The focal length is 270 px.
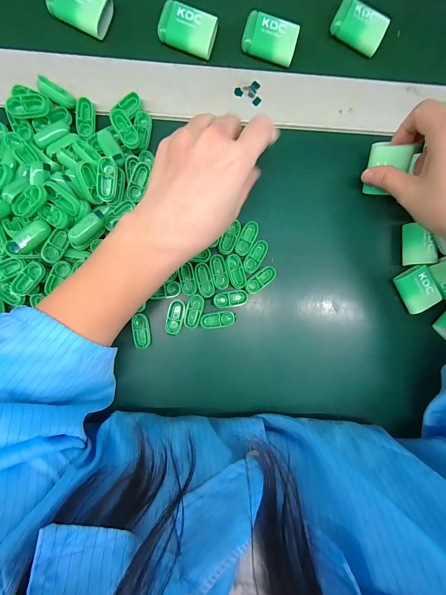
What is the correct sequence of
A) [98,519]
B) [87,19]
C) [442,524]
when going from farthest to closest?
1. [87,19]
2. [442,524]
3. [98,519]

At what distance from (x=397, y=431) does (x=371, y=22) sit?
0.41 m

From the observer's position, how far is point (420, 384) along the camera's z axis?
0.29 m

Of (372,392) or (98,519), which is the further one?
(372,392)

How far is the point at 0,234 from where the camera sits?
0.24 meters

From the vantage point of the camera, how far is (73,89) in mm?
273

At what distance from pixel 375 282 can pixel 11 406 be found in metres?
0.35

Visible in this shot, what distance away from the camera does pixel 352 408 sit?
0.31 metres

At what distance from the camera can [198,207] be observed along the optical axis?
19.3 cm

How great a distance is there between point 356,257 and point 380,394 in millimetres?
160

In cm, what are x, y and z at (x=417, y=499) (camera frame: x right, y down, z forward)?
(14.0, 14.8, 18.5)

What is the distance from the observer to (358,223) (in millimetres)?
311

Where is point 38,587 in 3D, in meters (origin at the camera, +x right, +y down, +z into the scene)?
(-0.085, 0.134, 0.110)

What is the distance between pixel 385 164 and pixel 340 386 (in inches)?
9.28

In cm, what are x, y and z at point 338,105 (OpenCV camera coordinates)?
(11.6, -19.0, 29.5)

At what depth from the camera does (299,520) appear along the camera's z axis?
0.579ft

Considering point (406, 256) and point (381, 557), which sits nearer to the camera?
point (381, 557)

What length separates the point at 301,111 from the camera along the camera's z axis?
29.2 cm

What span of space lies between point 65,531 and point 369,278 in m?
0.34

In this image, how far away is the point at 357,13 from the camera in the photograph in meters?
0.29

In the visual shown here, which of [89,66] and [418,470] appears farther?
[89,66]

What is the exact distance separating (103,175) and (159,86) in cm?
10.9

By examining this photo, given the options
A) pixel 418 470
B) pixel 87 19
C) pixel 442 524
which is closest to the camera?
pixel 442 524
